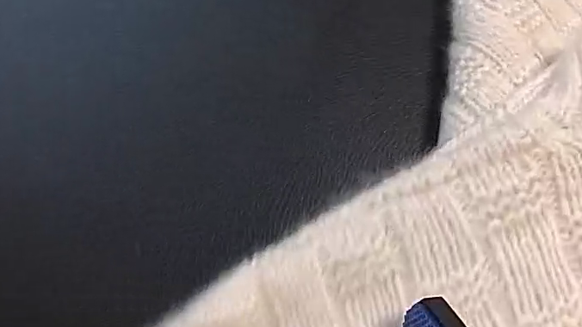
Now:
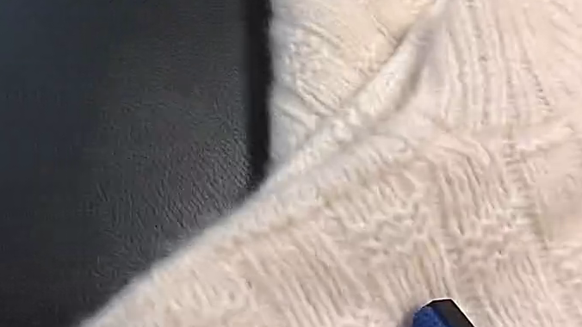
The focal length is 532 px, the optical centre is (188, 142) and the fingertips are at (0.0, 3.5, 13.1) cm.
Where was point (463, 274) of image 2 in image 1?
[573, 252]
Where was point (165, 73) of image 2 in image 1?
[355, 80]
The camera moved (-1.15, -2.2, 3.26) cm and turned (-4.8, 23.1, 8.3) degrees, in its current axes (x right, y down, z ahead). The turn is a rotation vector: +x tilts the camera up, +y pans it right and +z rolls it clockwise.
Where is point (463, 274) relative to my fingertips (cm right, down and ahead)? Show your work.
In image 1: (573, 252)
Lens distortion: too large to triangulate
Depth by eye ≈ 10.2 cm
Right of the camera ≈ 6.0 cm
Down from the camera ≈ 2.9 cm
From the fingertips = (right, down, depth) − fingertips = (6.0, 2.9, 10.2) − (0.0, 3.5, 13.1) = (6.0, -0.6, -2.9) cm
Would the fingertips close on that exact spot? no
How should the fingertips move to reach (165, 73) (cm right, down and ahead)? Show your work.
In image 1: (355, 80)
Lens distortion: too large to triangulate
Depth by eye ≈ 15.4 cm
Right of the camera = (x − centre x) × depth ÷ focal length = (165 − 188) × 15.4 ÷ 532 = -0.7 cm
Down from the camera = (y − centre y) × depth ÷ focal length = (73 − 142) × 15.4 ÷ 532 = -2.0 cm
From the fingertips = (right, down, depth) − fingertips = (-0.7, -2.0, 15.4) − (0.0, 3.5, 13.1) = (-0.7, -5.5, 2.3) cm
Would the fingertips close on that exact spot? no
